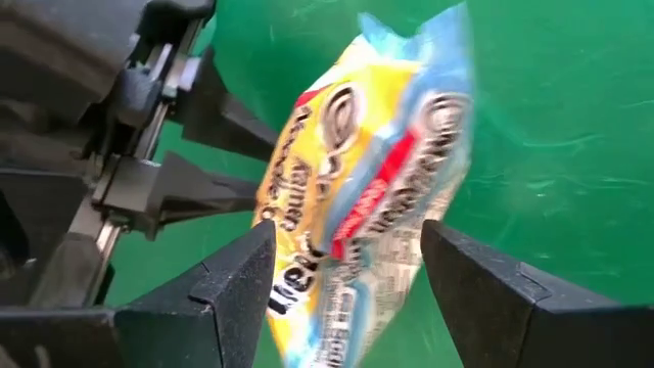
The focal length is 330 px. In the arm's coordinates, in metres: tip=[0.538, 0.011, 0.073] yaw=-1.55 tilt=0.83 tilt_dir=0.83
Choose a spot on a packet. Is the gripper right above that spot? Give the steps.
Packet: at (366, 172)
Going straight down, the gripper lands at: (428, 241)
Gap right in the picture ≈ 0.005 m (as if seen from straight overhead; perspective puts the point's pixel left of the landing spot)
Gap up in the picture ≈ 0.022 m
Picture right, in the arm's axes = (cos(yaw), sin(yaw)) = (cos(-1.55), sin(-1.55)) = (0.021, -1.000)
Picture up, in the arm's axes = (-sin(yaw), cos(yaw)) = (1.000, 0.021)
Move = gap right × picture right + gap up × picture up = 0.005 × (0.021, -1.000) + 0.022 × (1.000, 0.021) = (0.022, -0.005) m
Goal = tip + move = (0.538, 0.011) + (0.022, -0.005) = (0.560, 0.006) m
Distance to move = √(0.022² + (-0.005)²) = 0.023 m
Lined up (within 0.02 m)? 0.023 ≥ 0.02, so no
